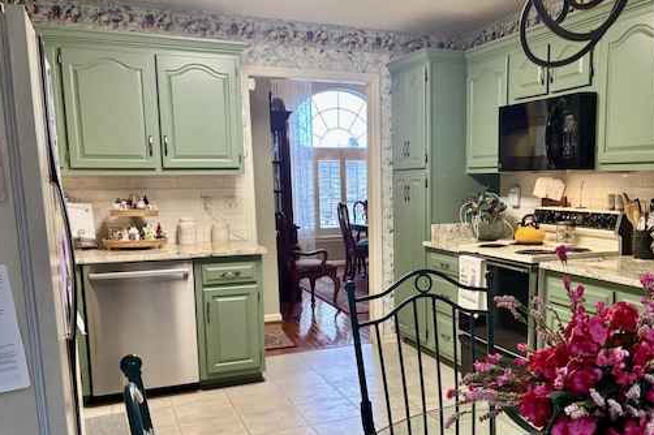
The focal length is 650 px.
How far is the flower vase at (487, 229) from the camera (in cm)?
458.2
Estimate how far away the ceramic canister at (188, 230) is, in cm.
446.9
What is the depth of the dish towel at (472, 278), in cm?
411.7
